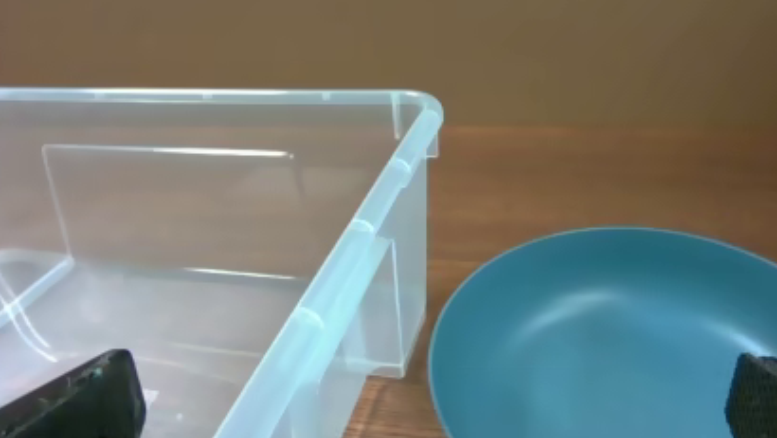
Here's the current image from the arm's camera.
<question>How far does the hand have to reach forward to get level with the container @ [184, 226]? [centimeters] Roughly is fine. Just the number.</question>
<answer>29</answer>
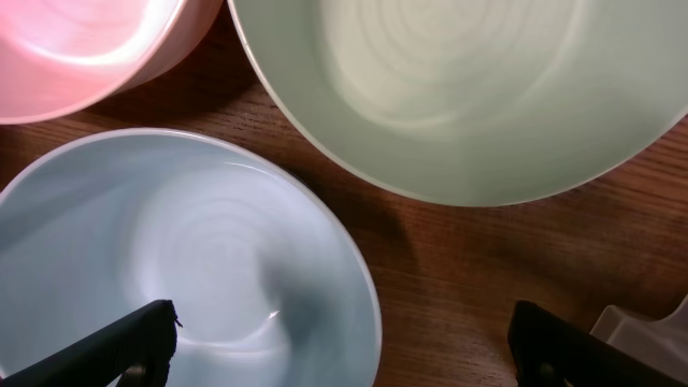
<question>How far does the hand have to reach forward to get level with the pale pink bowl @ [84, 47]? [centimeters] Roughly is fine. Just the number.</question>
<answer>7</answer>
